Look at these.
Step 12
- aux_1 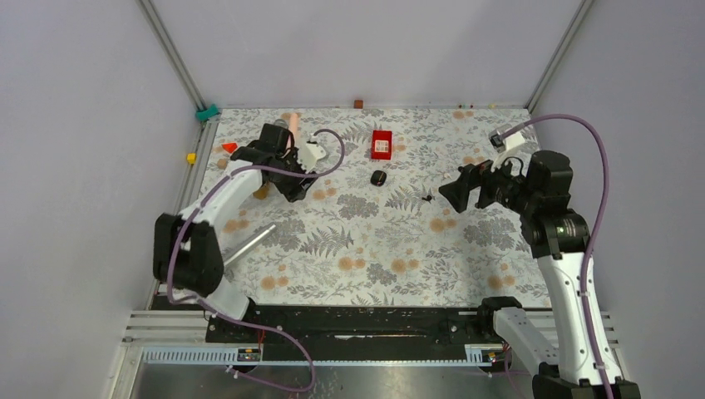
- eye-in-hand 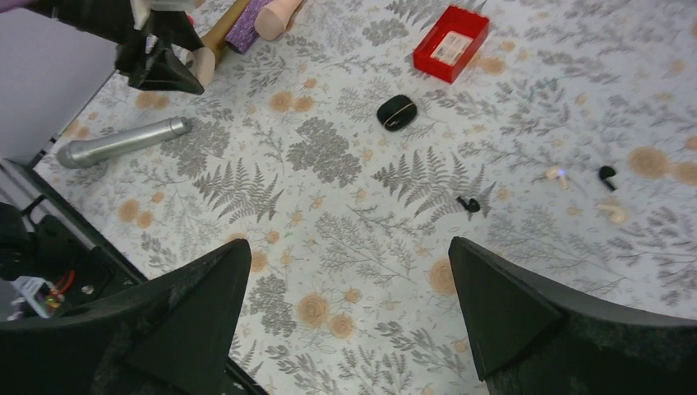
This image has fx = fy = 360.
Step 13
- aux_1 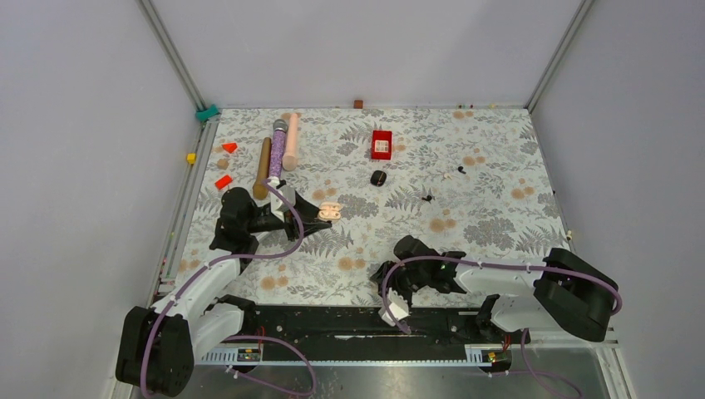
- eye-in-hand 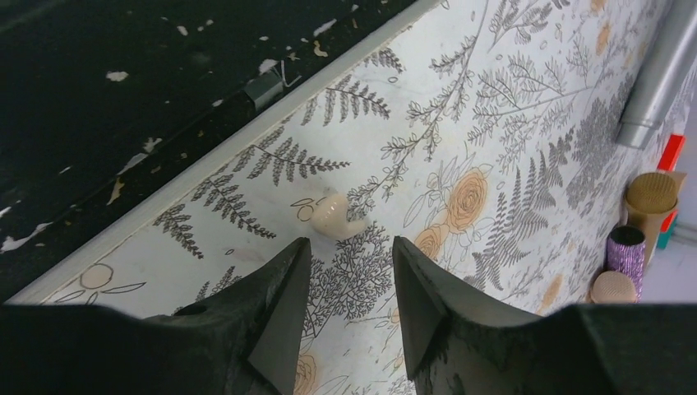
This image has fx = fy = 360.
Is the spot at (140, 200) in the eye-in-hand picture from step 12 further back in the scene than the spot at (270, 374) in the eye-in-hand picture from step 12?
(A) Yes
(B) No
(A) Yes
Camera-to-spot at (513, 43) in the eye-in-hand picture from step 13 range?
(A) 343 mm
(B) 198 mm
(B) 198 mm
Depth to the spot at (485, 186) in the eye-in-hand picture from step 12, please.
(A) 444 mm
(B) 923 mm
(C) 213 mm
(A) 444 mm
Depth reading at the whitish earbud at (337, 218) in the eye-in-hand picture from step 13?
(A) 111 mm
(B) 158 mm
(B) 158 mm
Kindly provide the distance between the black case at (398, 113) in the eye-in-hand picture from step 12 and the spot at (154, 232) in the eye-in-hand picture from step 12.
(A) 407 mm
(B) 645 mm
(A) 407 mm
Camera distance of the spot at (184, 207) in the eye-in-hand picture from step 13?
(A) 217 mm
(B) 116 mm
(B) 116 mm
